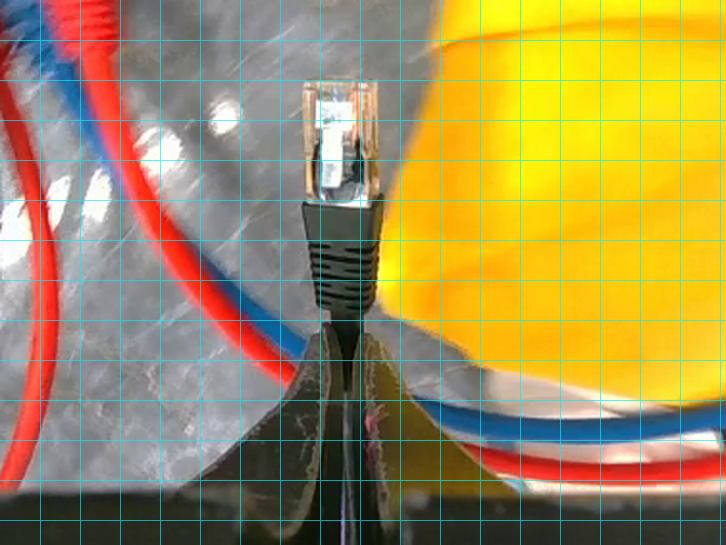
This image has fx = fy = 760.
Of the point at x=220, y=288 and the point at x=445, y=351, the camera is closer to the point at x=220, y=288.
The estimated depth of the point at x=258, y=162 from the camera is seven inches.
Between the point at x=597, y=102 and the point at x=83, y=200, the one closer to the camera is the point at x=597, y=102.
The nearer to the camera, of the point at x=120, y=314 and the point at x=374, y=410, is the point at x=374, y=410.
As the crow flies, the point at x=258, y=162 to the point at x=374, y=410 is four inches.
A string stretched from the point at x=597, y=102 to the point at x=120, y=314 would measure five inches.
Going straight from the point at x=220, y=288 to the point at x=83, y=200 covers two inches.
